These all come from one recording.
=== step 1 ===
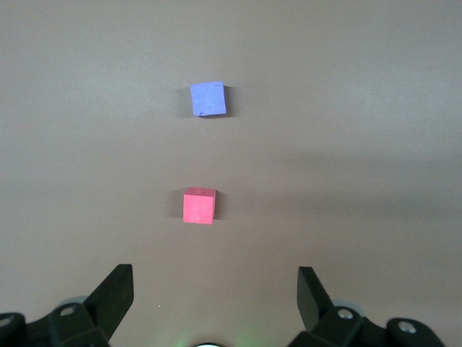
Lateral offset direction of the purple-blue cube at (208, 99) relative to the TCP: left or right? Left.
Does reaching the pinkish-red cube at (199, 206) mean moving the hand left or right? Left.
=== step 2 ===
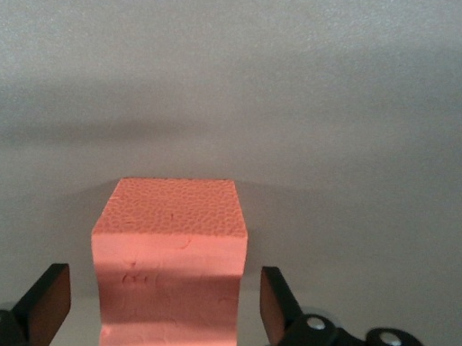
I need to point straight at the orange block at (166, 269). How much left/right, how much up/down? 0.00 m right; 0.02 m up.
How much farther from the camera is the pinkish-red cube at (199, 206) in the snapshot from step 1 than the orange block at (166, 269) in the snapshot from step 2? 0.43 m.
